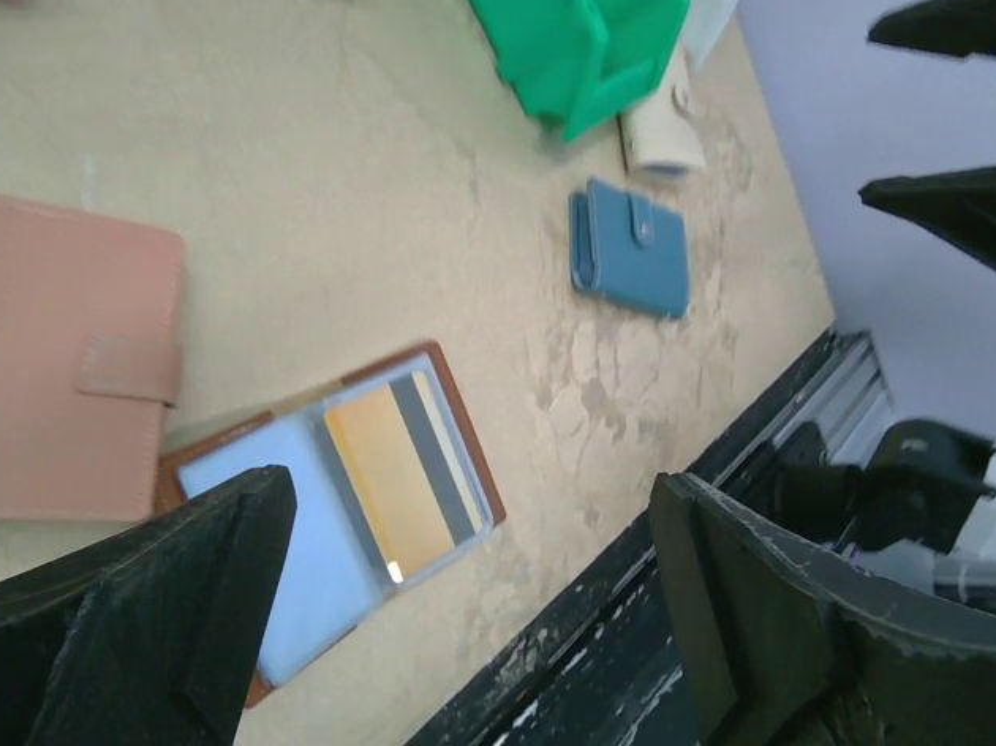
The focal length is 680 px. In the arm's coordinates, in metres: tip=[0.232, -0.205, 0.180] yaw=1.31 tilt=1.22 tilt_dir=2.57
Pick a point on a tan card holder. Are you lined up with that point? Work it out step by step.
Tan card holder: at (41, 367)
Spot straight below the gripper: (217, 516)
Offset right in the picture ≈ -0.071 m
Offset up in the picture ≈ 0.043 m
Picture right, in the arm's axes = (cos(yaw), sin(yaw)) = (cos(1.31), sin(1.31)) = (0.258, 0.966)
Picture up, in the arm's axes = (-sin(yaw), cos(yaw)) = (-0.966, 0.258)
Move = offset right × picture right + offset up × picture up = -0.071 × (0.258, 0.966) + 0.043 × (-0.966, 0.258) = (-0.060, -0.057) m
Target = tip + move = (0.232, -0.205) + (-0.060, -0.057) = (0.172, -0.262) m
Length of the move = √((-0.060)² + (-0.057)²) = 0.083 m
Lined up (within 0.02 m)? 0.083 ≥ 0.02, so no
